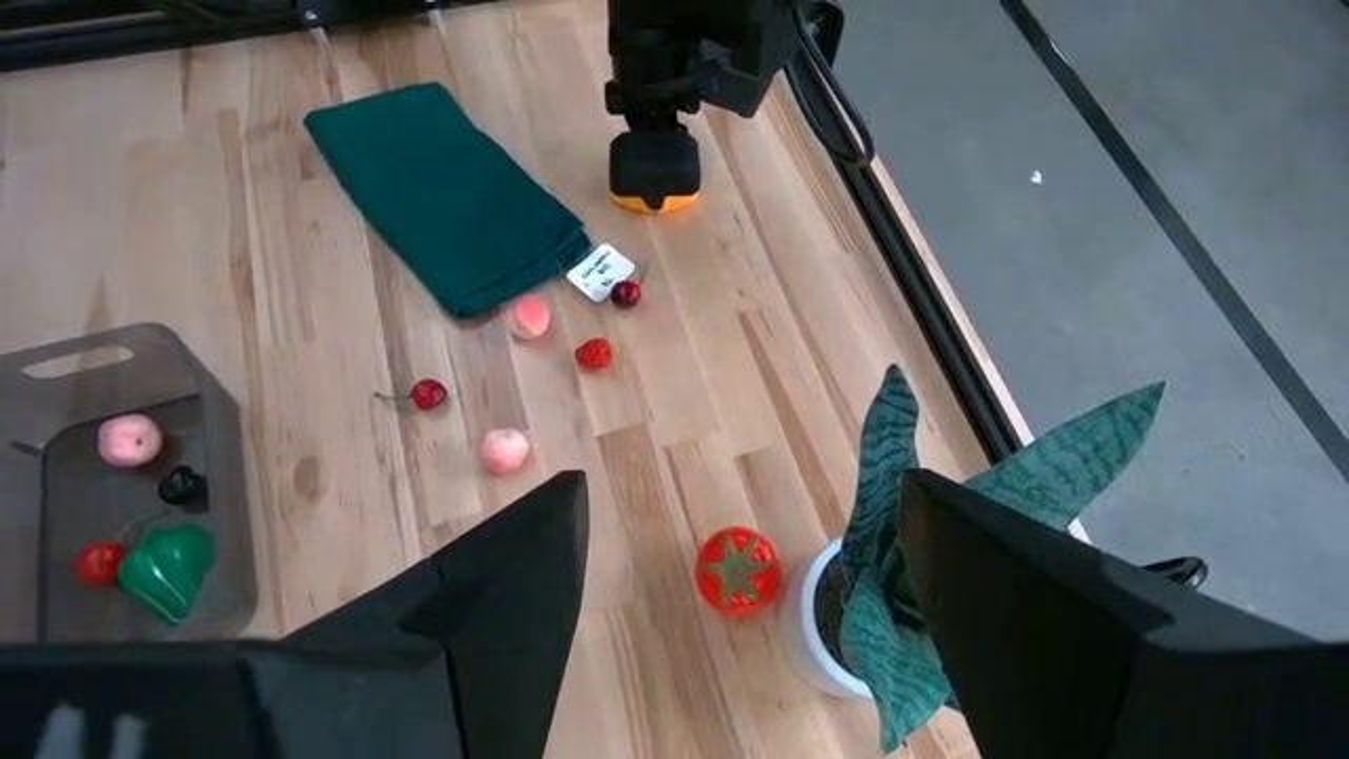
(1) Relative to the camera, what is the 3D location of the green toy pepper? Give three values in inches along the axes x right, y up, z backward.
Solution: (-12.0, -4.4, -15.4)
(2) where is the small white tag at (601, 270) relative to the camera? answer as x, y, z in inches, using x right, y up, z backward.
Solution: (-2.7, 3.5, -21.7)
